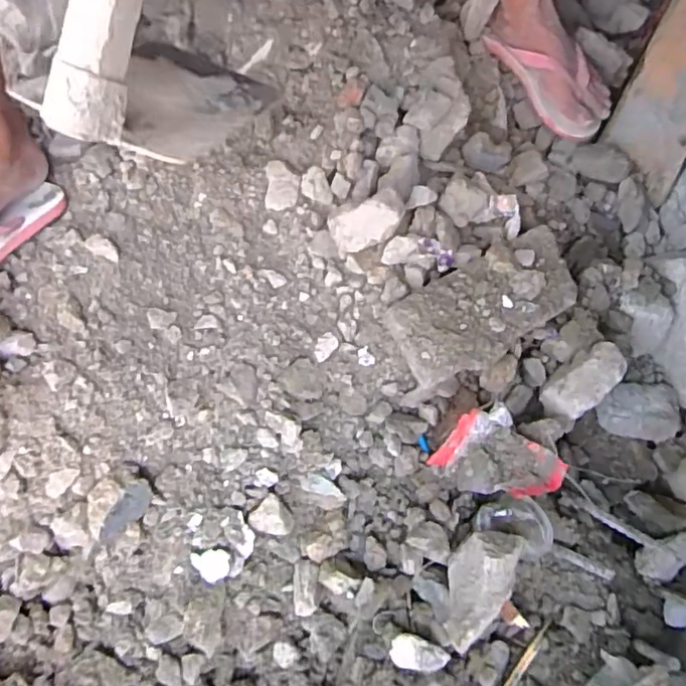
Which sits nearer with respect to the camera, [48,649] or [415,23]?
[48,649]

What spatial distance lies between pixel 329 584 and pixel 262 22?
69.3 centimetres

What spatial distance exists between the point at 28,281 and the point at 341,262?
1.128ft

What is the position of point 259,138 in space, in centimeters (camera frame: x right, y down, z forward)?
(-10.6, -25.8, 75.6)

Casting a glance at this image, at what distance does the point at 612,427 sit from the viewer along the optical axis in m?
0.76

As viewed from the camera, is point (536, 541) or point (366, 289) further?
point (366, 289)

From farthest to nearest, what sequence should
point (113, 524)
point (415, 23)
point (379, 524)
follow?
point (415, 23) > point (379, 524) > point (113, 524)

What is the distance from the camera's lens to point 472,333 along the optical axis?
2.122ft

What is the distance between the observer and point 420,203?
669 millimetres

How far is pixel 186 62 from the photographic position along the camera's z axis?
2.211 ft

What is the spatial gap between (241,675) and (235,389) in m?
0.32

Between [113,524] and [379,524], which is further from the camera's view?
[379,524]

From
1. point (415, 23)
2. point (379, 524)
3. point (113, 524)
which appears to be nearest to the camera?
point (113, 524)

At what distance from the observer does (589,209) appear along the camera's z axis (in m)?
0.78

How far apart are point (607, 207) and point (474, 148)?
0.661 ft

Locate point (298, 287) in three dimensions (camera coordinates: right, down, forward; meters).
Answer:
(-0.054, -0.067, 0.723)

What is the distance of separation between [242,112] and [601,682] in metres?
0.69

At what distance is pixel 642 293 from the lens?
2.335ft

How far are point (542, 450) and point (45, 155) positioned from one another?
651 mm

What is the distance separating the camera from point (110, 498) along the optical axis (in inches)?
24.48

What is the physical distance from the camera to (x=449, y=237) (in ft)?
2.25

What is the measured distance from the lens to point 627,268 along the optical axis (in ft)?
2.34

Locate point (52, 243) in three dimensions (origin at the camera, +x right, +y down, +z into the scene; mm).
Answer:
(-317, -108, 655)
